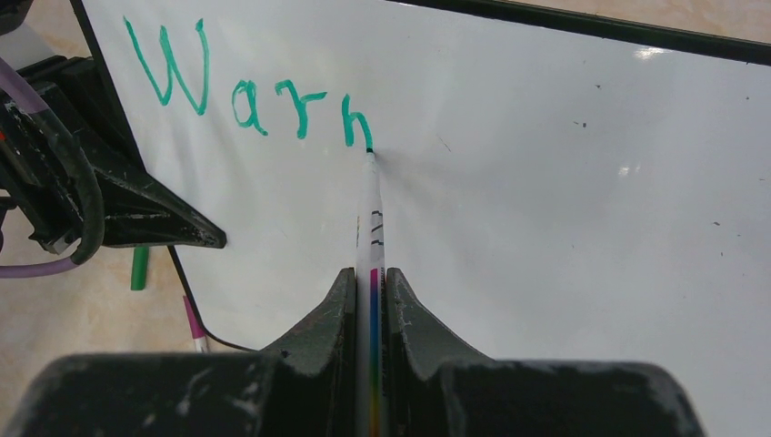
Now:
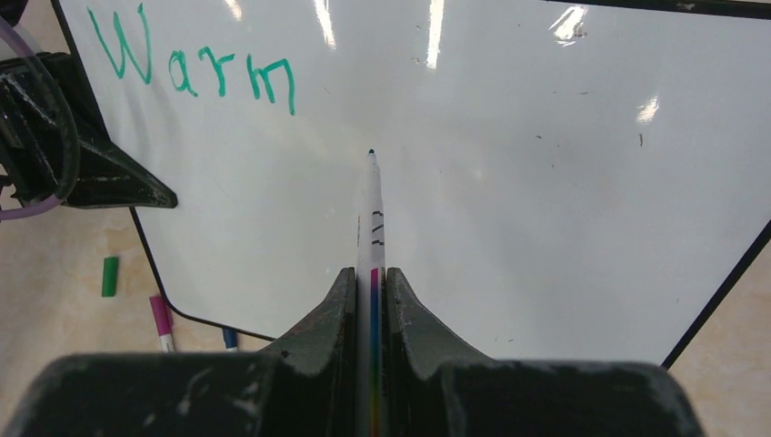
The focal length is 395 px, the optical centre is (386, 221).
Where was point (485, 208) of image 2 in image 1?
[613, 273]
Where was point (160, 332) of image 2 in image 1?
[194, 336]
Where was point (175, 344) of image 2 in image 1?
[209, 347]
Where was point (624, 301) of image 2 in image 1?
[747, 384]
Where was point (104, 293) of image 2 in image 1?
[133, 285]
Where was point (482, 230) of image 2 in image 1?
[600, 294]
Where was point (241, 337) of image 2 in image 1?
hidden
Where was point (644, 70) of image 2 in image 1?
out of view
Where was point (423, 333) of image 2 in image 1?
on the gripper
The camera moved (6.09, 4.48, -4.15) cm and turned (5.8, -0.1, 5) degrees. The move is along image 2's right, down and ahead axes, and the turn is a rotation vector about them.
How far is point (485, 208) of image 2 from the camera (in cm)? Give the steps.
Same point in image 1: (613, 273)
Lens distortion: small
Without the rotation = (613, 273) rotated by (-5.8, 0.1, -5) degrees = (623, 294)
Disparity in x = 623 − 485 = 138 px
Pixels from centre = 623 − 386 = 237 px
Depth = (focal length × move right − pixels from centre × move ahead) / disparity = (395 × 6.09 − 237 × (-4.15)) / 138 = (2405.55 − (-983.55)) / 138 = 3389.1 / 138 = 24.6 cm
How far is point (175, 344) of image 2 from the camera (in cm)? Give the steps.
Same point in image 1: (209, 347)
Lens distortion: small
Without the rotation = (209, 347) rotated by (-5.8, 0.1, -5) degrees = (217, 408)
Disparity in y = 408 − 344 = 64 px
Pixels from centre = 408 − 221 = 187 px
Depth = (focal length × move down − pixels from centre × move ahead) / disparity = (395 × 4.48 − 187 × (-4.15)) / 64 = (1769.6 − (-776.05)) / 64 = 2545.65 / 64 = 39.8 cm
